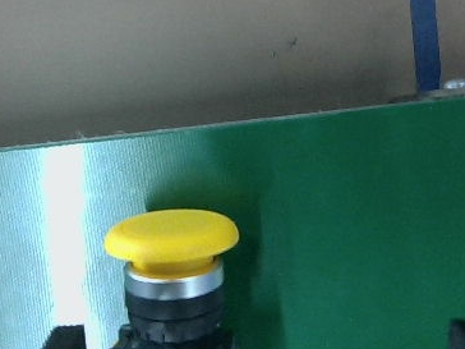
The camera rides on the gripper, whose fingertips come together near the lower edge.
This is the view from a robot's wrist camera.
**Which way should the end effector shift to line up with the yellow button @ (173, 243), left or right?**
left

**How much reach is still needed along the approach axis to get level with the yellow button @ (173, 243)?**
approximately 12 millimetres

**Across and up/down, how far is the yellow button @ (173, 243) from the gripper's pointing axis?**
25 millimetres to the left; 21 millimetres up

